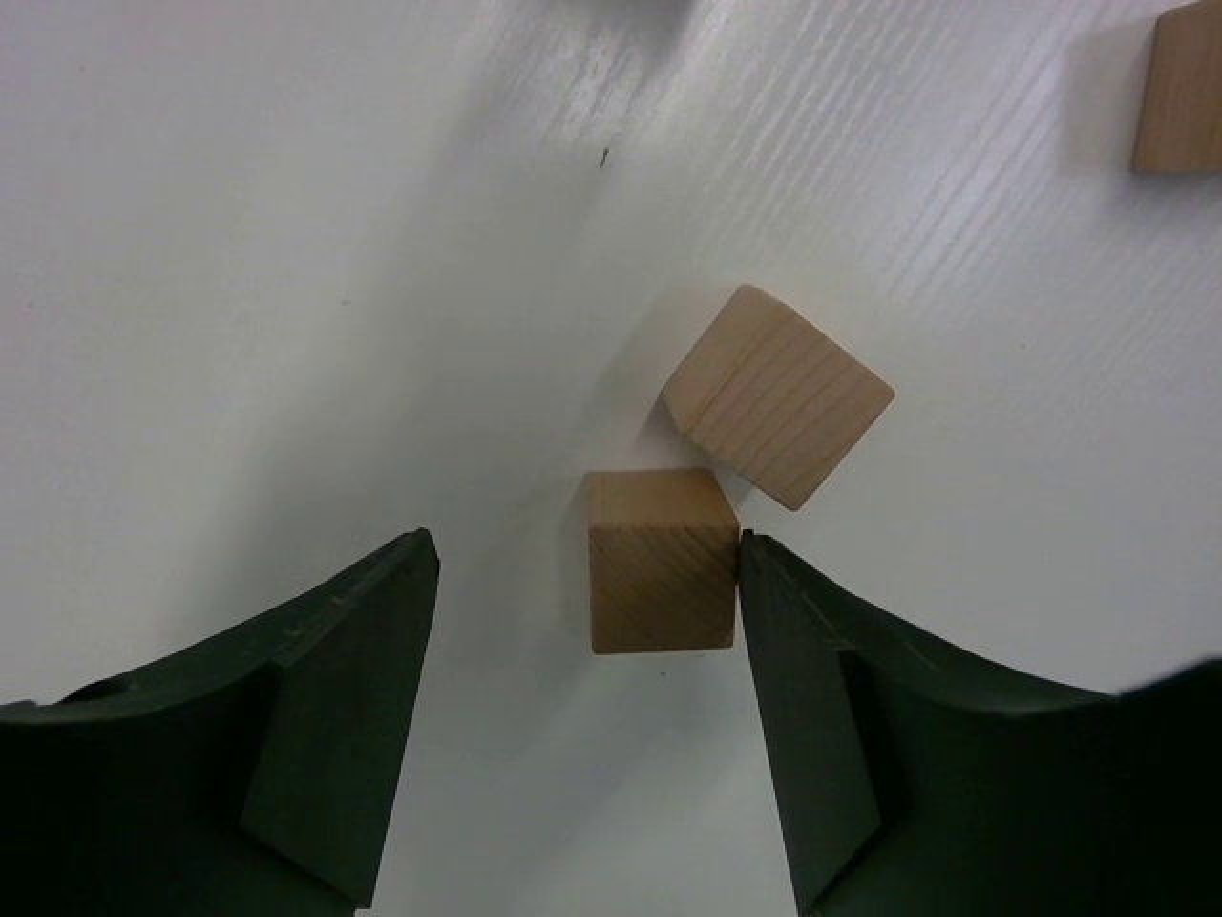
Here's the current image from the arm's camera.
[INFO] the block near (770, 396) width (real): 4 centimeters.
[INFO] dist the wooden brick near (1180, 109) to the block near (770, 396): 10 centimeters.
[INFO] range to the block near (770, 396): 14 centimeters.
